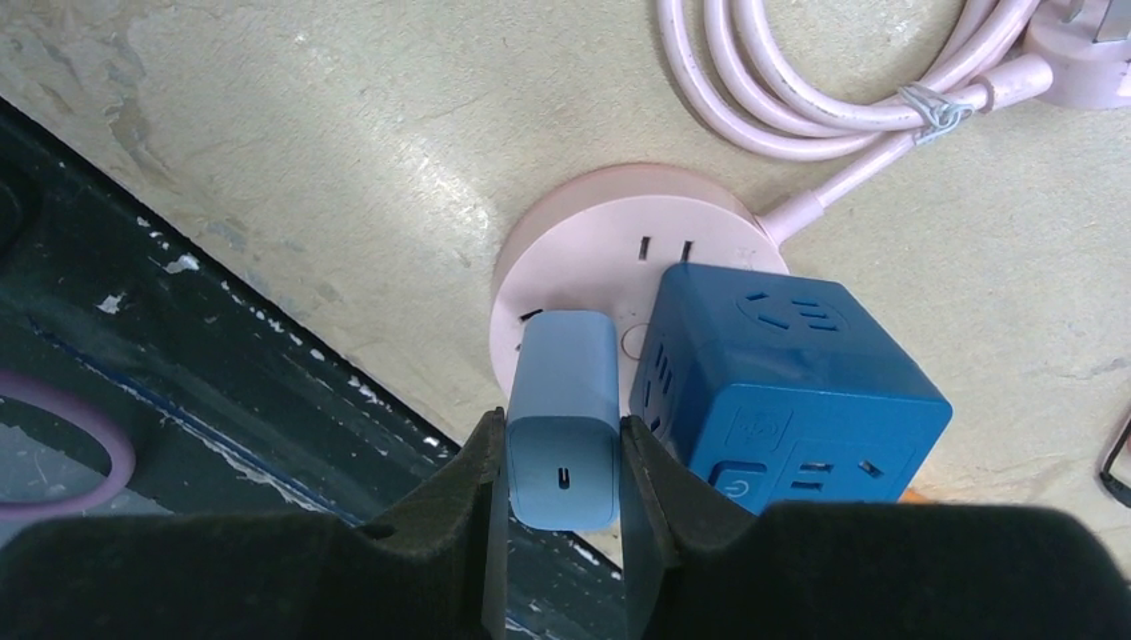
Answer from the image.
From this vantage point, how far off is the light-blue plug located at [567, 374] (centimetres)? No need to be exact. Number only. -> 14
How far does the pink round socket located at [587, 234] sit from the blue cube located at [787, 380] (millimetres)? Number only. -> 71
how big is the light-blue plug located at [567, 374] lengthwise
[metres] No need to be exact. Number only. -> 0.06
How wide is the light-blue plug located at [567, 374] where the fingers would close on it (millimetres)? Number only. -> 25
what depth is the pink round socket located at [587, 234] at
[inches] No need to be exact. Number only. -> 7
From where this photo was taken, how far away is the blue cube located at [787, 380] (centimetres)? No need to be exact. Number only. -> 13
